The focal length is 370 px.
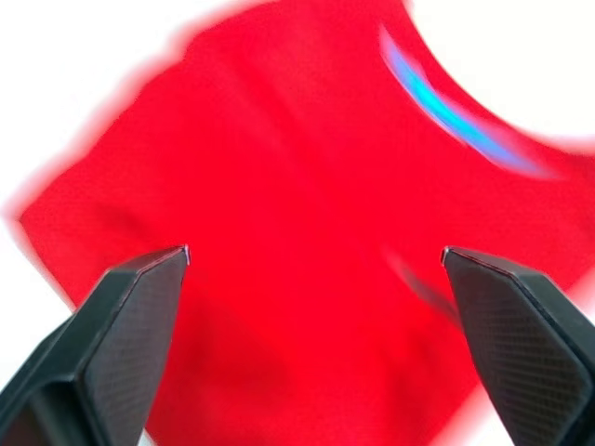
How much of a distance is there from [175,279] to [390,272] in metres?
0.09

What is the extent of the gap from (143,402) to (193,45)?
6.94 inches

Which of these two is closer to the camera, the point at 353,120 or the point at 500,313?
the point at 500,313

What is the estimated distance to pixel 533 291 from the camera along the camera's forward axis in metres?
0.07

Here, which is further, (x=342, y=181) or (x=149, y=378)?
(x=342, y=181)

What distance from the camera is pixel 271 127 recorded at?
18.0 cm

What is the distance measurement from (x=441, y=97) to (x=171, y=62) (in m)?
0.14

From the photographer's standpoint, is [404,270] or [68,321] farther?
[404,270]

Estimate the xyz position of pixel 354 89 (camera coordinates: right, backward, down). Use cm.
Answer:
(3.0, -18.8, -6.8)

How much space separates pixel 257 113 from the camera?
0.18m

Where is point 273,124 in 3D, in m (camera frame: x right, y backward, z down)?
(-0.012, -0.180, -0.048)

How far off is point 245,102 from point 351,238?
8.6 cm

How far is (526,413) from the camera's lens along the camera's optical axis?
6.6 centimetres

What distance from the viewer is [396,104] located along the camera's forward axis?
18.6 centimetres

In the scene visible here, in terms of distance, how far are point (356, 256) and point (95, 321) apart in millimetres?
112

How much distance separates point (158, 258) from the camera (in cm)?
8.5

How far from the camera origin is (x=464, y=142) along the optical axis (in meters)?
0.18

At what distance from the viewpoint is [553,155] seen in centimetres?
17.6

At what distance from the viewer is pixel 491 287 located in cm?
7.9

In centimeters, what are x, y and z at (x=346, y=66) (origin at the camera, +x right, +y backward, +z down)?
(2.6, -19.0, -8.1)

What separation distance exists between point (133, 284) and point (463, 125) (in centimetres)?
17.2
